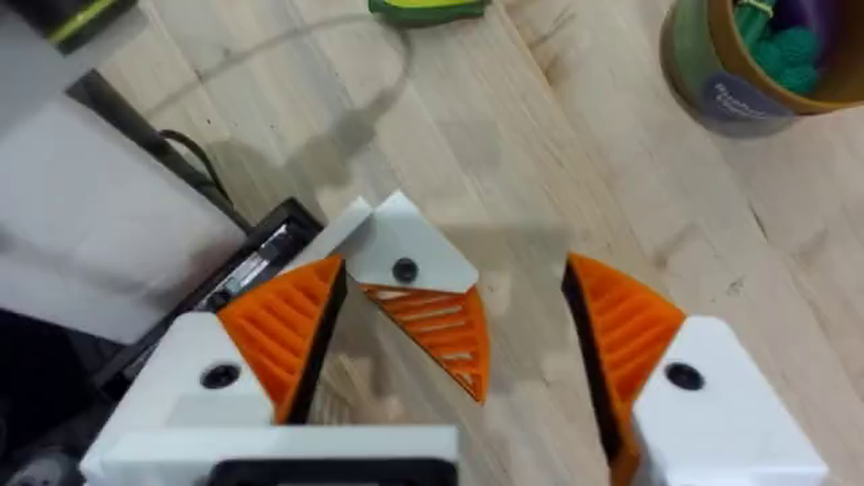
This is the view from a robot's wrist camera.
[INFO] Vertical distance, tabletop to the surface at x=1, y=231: 25 centimeters
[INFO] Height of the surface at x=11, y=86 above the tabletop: 27 centimeters
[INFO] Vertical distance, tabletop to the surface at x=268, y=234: 19 centimeters
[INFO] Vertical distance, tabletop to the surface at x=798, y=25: 5 centimeters
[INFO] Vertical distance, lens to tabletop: 37 centimeters
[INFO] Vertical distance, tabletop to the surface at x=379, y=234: 17 centimeters
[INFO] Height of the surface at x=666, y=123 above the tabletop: 0 centimeters
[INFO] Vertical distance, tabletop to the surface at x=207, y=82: 0 centimeters
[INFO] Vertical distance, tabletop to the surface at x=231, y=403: 29 centimeters
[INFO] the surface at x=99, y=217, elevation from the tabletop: 23 centimeters
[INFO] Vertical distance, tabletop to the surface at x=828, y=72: 5 centimeters
